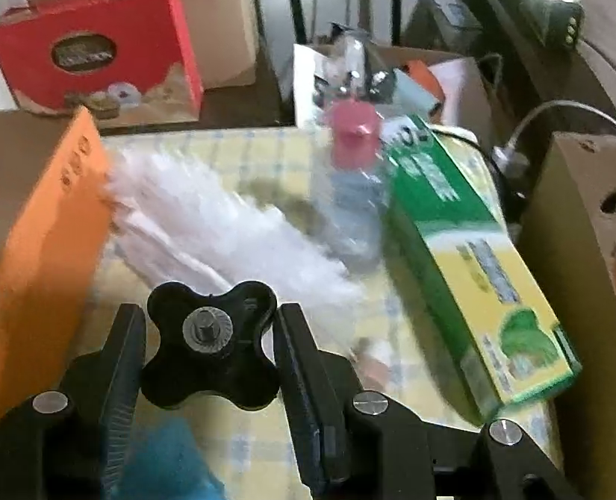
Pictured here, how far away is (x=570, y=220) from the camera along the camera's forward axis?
0.290m

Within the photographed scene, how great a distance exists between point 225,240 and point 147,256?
7.1 cm

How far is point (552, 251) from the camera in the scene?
320 mm

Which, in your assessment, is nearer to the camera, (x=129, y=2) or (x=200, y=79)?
(x=129, y=2)

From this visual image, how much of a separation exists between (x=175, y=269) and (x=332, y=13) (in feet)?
3.260

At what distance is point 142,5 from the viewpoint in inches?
22.19

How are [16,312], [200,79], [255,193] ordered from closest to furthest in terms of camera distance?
[16,312] → [255,193] → [200,79]

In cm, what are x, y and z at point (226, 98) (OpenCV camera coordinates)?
(-14.0, -26.9, 77.8)

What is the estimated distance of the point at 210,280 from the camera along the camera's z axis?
0.263 meters

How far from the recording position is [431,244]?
0.276 meters

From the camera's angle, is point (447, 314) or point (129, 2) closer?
point (447, 314)

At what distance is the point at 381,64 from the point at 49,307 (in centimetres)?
65.4

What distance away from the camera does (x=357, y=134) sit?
225 mm

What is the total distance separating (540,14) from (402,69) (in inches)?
11.18

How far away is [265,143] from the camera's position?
40.6 cm

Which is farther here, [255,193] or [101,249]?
[255,193]

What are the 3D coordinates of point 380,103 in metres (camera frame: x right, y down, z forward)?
(0.115, -0.215, 0.664)

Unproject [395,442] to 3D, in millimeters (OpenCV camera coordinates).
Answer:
(16, 33, 75)

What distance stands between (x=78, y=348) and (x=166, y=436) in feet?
0.396

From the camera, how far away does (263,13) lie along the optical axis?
0.992 m

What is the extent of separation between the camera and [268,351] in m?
0.126

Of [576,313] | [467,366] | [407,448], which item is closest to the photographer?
[407,448]

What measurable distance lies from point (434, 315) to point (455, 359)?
1.37 inches
